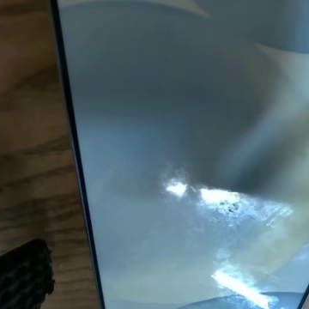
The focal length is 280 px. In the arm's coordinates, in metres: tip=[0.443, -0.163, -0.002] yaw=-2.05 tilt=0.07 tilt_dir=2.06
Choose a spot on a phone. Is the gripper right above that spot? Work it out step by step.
Phone: at (228, 154)
Spot straight below the gripper: (183, 253)
Offset right in the image ≈ 0.011 m
Offset up in the image ≈ 0.043 m
Image right, in the arm's axes = (cos(yaw), sin(yaw)) = (cos(-2.05), sin(-2.05)) = (-0.461, -0.887)
Image up, in the arm's axes = (-sin(yaw), cos(yaw)) = (0.887, -0.461)
Move = offset right × image right + offset up × image up = 0.011 × (-0.461, -0.887) + 0.043 × (0.887, -0.461) = (0.033, -0.030) m
New position = tip + move = (0.443, -0.163) + (0.033, -0.030) = (0.476, -0.193) m
Distance to move = √(0.033² + (-0.030)²) = 0.045 m
Lined up (within 0.02 m)? 0.045 ≥ 0.02, so no
